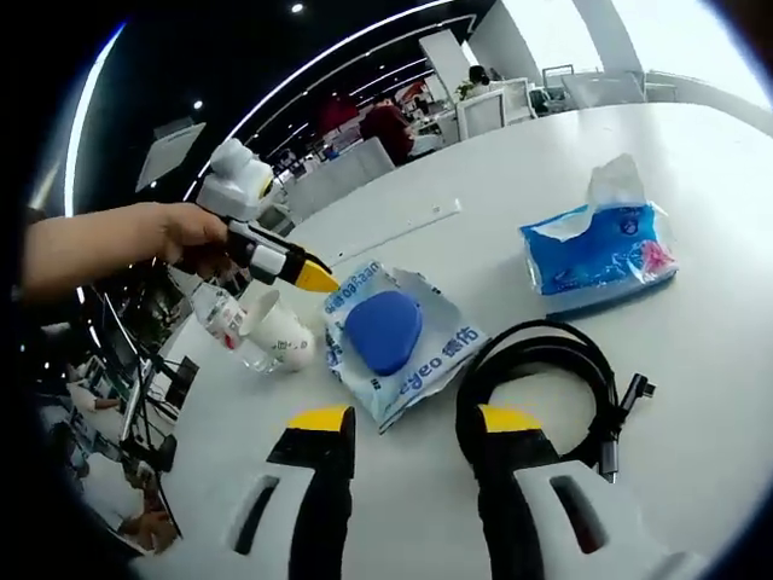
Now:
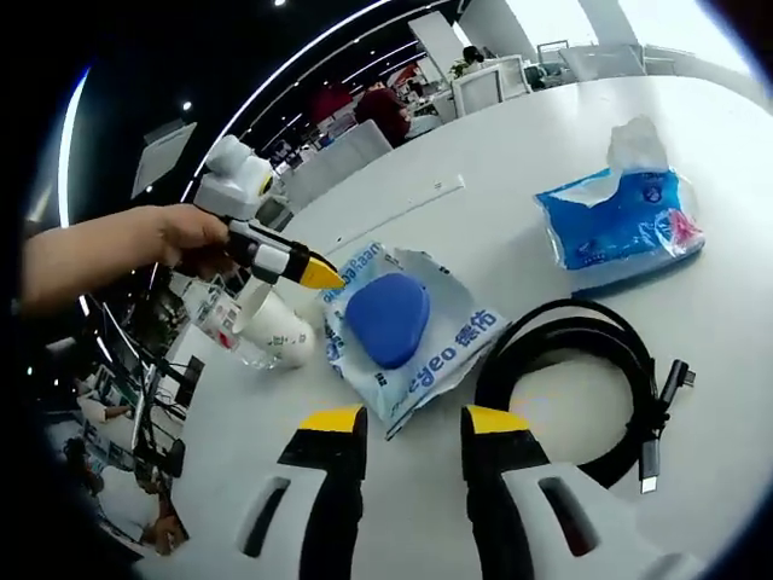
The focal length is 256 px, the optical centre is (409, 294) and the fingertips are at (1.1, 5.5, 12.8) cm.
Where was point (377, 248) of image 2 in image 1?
[376, 266]
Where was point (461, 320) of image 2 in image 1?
[449, 335]
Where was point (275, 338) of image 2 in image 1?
[280, 343]
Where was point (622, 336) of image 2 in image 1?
[588, 353]
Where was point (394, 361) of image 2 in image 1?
[388, 369]
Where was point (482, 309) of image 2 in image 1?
[467, 326]
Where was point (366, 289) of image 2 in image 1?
[365, 303]
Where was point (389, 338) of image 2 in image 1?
[385, 348]
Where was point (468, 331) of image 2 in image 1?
[453, 344]
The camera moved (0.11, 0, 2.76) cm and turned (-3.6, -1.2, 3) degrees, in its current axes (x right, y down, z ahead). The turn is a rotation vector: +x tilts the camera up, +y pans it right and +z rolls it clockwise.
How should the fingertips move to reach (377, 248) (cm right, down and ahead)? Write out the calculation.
Same point in image 1: (376, 266)
Lens distortion: small
Corrected for the turn = (376, 266) rotated by (3.6, 1.2, -3) degrees = (379, 251)
Disparity in y = 251 - 248 = 3 px, too small to triangulate
Estimated depth ≈ 29.4 cm
Right of the camera = (x - centre x) · depth / focal length = (377 - 409) · 29.4 / 256 = -3.7 cm
Down from the camera = (y - centre y) · depth / focal length = (248 - 294) · 29.4 / 256 = -5.3 cm
From the fingertips = (right, down, depth) - fingertips = (-3.7, -5.3, 29.4) - (1.1, 5.5, 12.8) = (-4.8, -10.8, 16.6) cm
Would the fingertips close on that exact spot? no
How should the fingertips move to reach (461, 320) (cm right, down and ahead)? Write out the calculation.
Same point in image 1: (449, 335)
Lens distortion: small
Corrected for the turn = (449, 335) rotated by (3.6, 1.2, -3) degrees = (456, 316)
Disparity in x = 456 - 461 = -5 px, too small to triangulate
Estimated depth ≈ 17.4 cm
Right of the camera ≈ 3.7 cm
Down from the camera ≈ 1.8 cm
From the fingertips = (right, down, depth) - fingertips = (3.7, 1.8, 17.4) - (1.1, 5.5, 12.8) = (2.6, -3.7, 4.6) cm
Would the fingertips close on that exact spot? no
